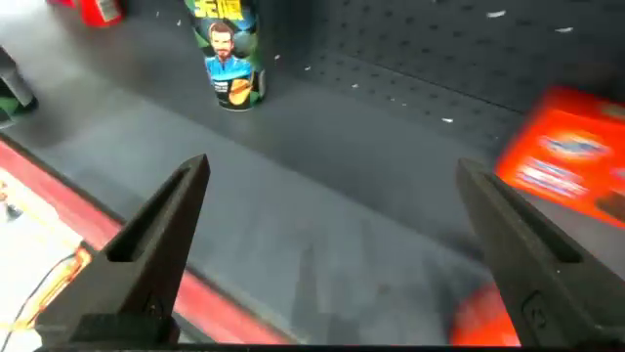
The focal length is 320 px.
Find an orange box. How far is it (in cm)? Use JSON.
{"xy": [562, 160], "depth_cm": 32.6}
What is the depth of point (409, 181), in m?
0.365
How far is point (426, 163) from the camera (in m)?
0.384
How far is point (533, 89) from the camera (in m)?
0.352
